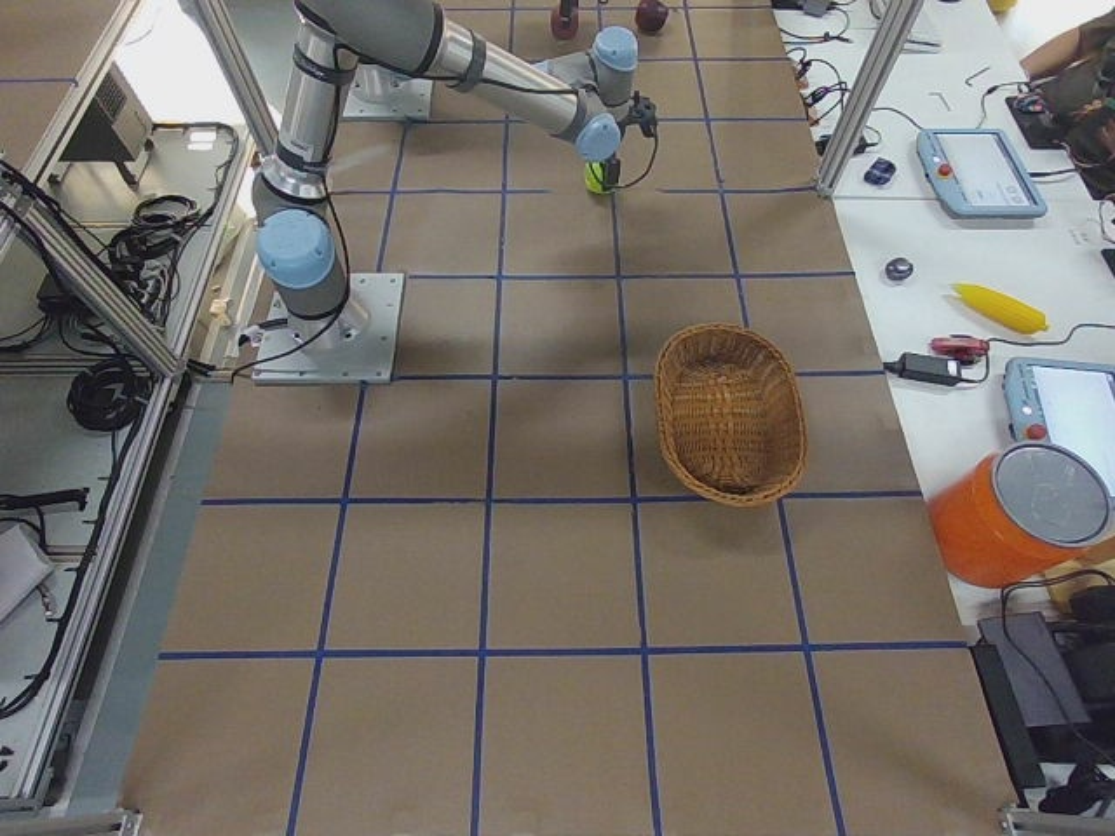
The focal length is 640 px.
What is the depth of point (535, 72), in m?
0.946
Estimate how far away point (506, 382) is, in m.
1.176
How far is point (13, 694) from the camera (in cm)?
151.2
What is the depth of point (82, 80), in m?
1.600
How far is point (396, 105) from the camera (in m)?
1.548
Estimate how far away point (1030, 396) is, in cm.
119.4
